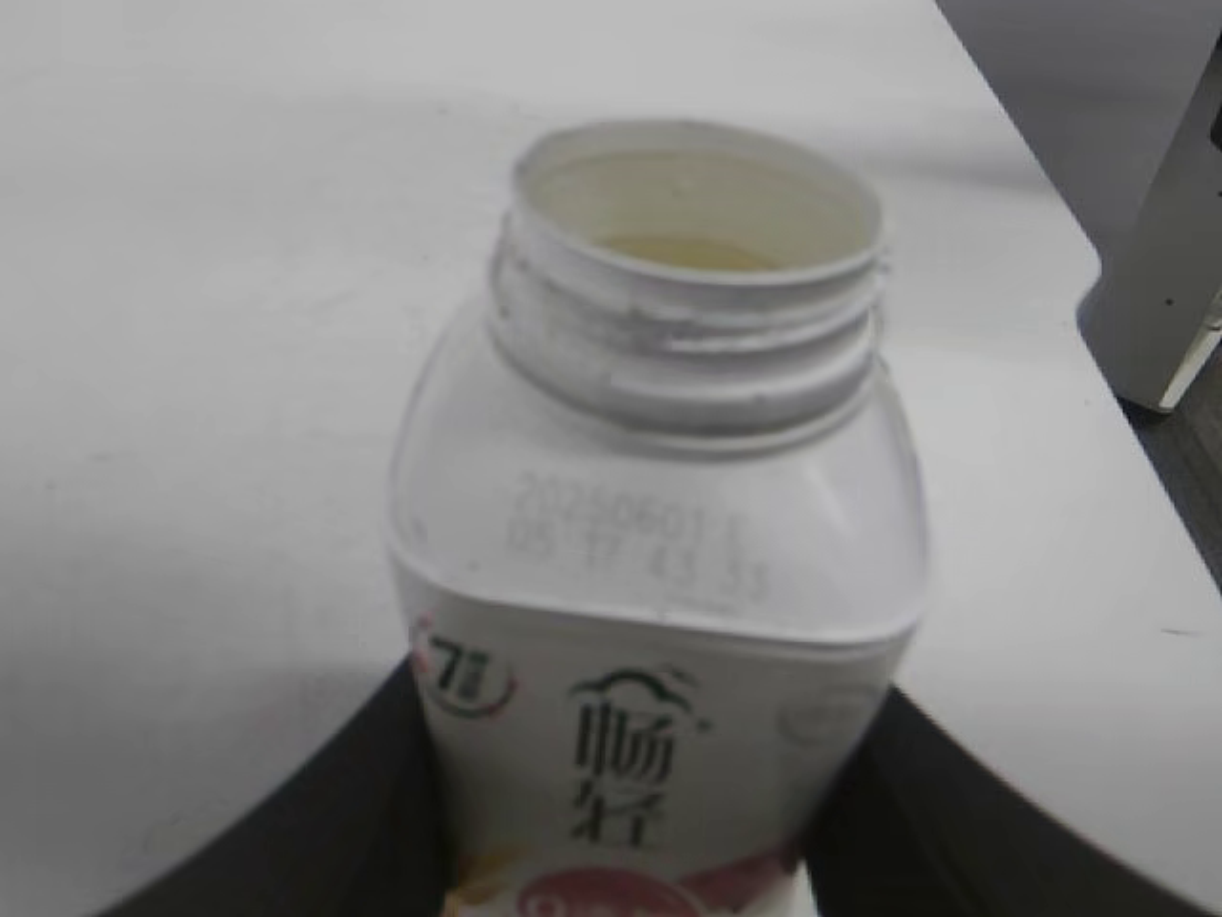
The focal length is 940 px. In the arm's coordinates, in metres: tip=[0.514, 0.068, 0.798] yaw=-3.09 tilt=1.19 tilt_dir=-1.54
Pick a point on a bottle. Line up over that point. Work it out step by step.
Bottle: at (697, 702)
Where the gripper would land: (606, 865)
Offset right in the picture ~ 0.002 m
Offset up in the picture ~ -0.019 m (as if seen from straight overhead; perspective puts the point's pixel above the landing spot)
Picture right, in the arm's axes = (cos(yaw), sin(yaw)) = (cos(-3.09), sin(-3.09)) = (-0.999, -0.052)
Picture up, in the arm's axes = (-sin(yaw), cos(yaw)) = (0.052, -0.999)
Move = offset right * picture right + offset up * picture up = 0.002 * (-0.999, -0.052) + (-0.019) * (0.052, -0.999) = (-0.003, 0.019) m
Target = tip + move = (0.514, 0.068) + (-0.003, 0.019) = (0.511, 0.087) m
Length of the move = sqrt((-0.003)**2 + 0.019**2) = 0.019 m
Lined up to begin with (within 0.02 m)? 0.019 < 0.02, so yes
